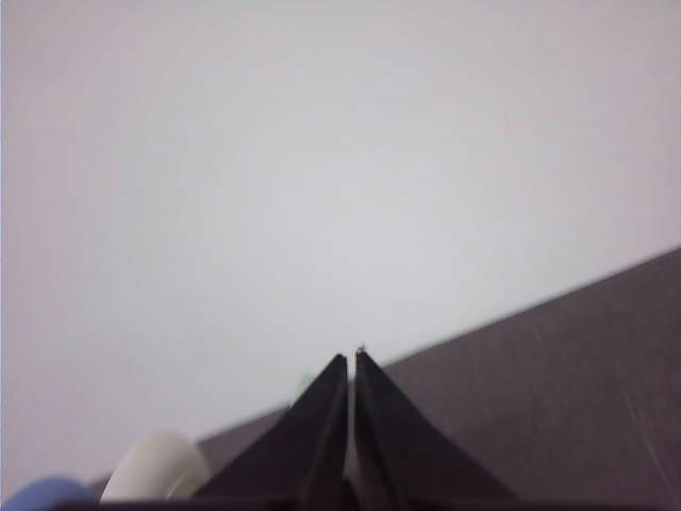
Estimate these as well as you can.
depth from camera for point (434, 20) 27.2 inches, roughly.
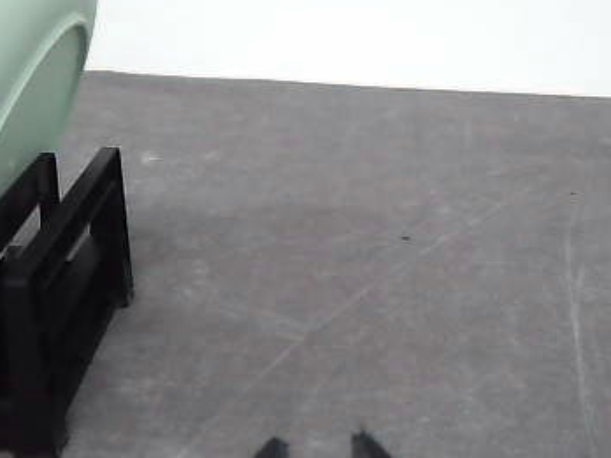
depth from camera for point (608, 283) 16.8 inches, roughly.
